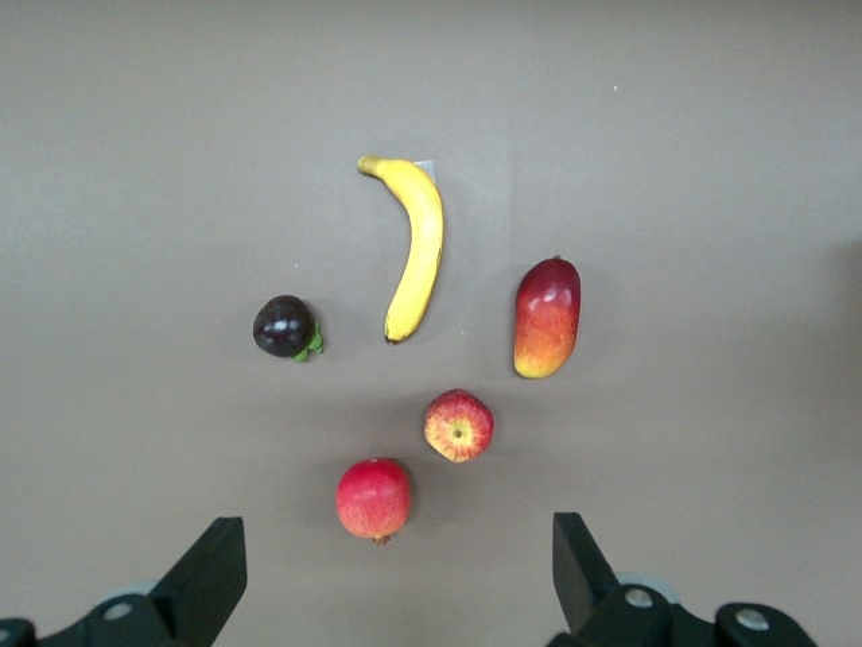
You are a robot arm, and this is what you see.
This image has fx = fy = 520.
Looking from the camera, where would a wedge on the dark purple fruit at 286,324 stop it from drifting sideways into the small red apple at 459,423, left or right? right
A crop window is centered on the small red apple at 459,423. To re-center it on the dark purple fruit at 286,324, which way should it slide, right or left? left
In a NumPy image array indexed as img[row, col] with row 0 at the top, is the row index of the banana at 408,182 smaller than that of the small red apple at 459,423? yes
